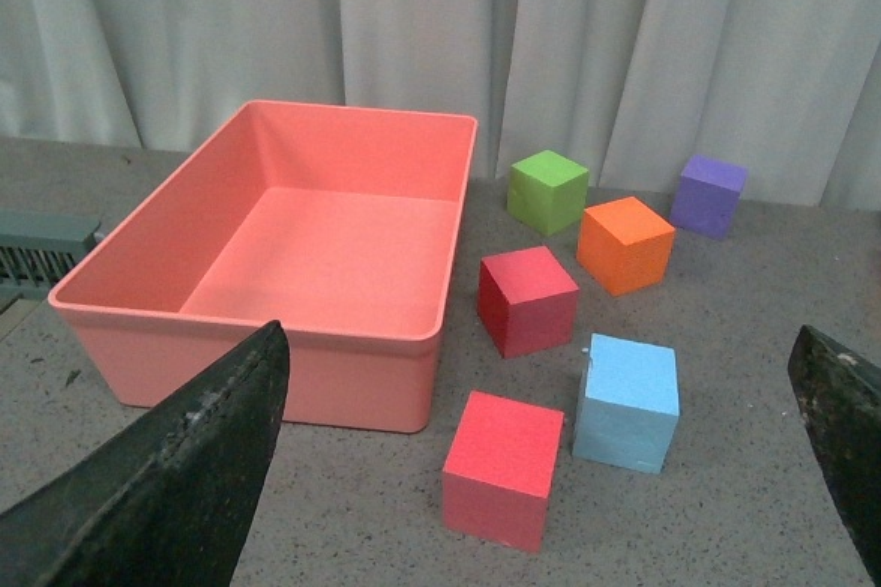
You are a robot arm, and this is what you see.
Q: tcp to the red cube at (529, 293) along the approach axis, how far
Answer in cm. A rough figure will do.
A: Roughly 30 centimetres ahead of the tips.
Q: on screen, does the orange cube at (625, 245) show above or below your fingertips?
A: The orange cube at (625, 245) appears above the fingertips in the picture.
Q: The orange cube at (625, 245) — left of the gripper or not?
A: no
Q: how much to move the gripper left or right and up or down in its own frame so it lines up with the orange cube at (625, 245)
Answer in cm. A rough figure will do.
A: You'd move 12 centimetres right and 20 centimetres down.
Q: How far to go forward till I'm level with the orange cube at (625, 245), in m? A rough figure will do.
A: 0.37 metres in the pointing direction.
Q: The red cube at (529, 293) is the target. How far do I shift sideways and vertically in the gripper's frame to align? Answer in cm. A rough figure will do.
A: Go 3 centimetres right and 20 centimetres down.
